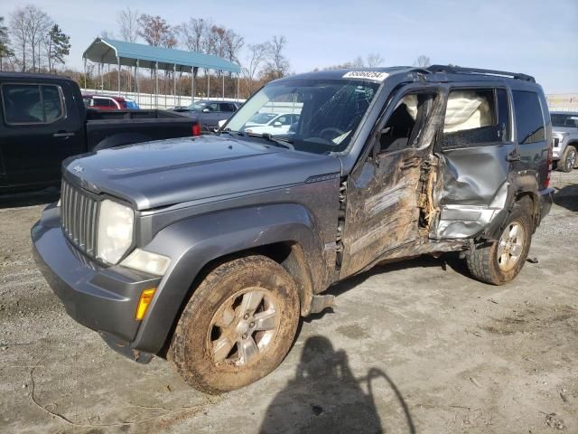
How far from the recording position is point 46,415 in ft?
8.63

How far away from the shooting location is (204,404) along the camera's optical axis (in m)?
2.79

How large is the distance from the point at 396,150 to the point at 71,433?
9.59 feet

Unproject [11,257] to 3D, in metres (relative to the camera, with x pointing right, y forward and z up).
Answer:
(-2.99, 5.02, -0.43)

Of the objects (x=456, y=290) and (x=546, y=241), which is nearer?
(x=456, y=290)

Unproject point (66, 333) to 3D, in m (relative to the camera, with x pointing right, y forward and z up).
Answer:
(-1.69, 3.54, -0.88)

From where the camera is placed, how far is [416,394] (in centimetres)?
297

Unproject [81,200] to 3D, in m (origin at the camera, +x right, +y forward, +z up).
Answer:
(-1.27, 2.86, 0.10)

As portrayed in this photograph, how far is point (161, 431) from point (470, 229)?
3160mm

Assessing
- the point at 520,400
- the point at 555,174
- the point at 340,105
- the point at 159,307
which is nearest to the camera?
the point at 159,307

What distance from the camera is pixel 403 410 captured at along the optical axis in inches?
111

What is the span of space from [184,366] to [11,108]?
561 centimetres

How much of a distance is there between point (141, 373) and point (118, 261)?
971mm

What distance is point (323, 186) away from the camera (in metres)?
3.09

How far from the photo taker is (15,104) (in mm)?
6551

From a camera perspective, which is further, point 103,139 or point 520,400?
point 103,139

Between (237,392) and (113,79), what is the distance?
4165 centimetres

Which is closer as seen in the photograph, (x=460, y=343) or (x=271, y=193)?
(x=271, y=193)

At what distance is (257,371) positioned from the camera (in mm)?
2965

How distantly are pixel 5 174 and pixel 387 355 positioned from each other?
226 inches

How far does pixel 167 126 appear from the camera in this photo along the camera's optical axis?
738 cm

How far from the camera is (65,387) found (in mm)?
2891

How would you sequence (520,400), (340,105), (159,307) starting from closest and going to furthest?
(159,307) < (520,400) < (340,105)
